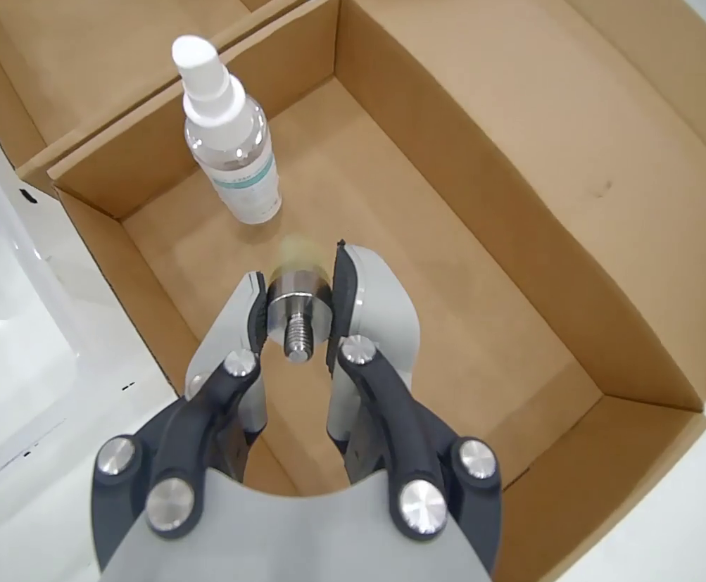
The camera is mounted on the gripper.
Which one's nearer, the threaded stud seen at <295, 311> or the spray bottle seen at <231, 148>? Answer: threaded stud
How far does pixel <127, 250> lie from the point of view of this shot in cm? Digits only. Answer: 20.6
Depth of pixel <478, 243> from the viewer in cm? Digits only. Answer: 25.0
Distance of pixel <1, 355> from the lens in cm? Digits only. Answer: 21.0
